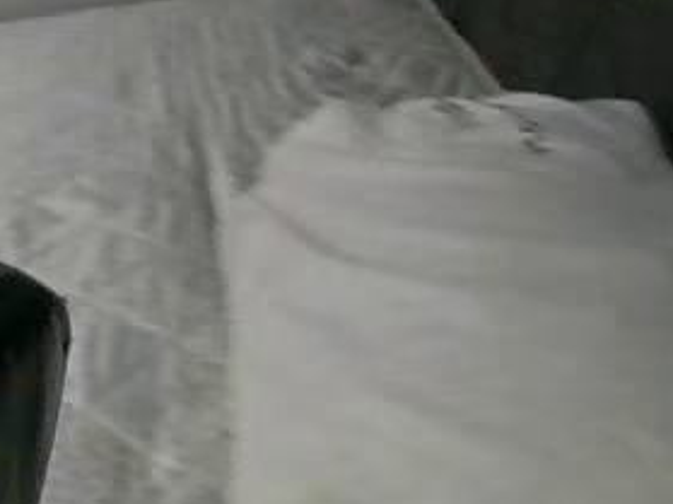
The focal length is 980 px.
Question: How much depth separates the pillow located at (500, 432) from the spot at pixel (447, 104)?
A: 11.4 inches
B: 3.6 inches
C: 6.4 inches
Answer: A

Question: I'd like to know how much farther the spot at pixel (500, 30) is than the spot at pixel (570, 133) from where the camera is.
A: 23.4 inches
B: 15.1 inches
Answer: B

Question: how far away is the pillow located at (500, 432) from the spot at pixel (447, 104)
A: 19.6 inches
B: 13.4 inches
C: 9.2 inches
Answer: B

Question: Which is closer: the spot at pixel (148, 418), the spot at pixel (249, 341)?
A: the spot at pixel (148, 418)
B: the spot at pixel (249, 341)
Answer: B

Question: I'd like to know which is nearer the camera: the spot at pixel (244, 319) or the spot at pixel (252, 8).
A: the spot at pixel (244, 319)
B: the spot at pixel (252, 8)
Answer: A

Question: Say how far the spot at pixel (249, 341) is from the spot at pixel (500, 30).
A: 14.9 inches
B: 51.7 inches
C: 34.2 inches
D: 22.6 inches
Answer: D

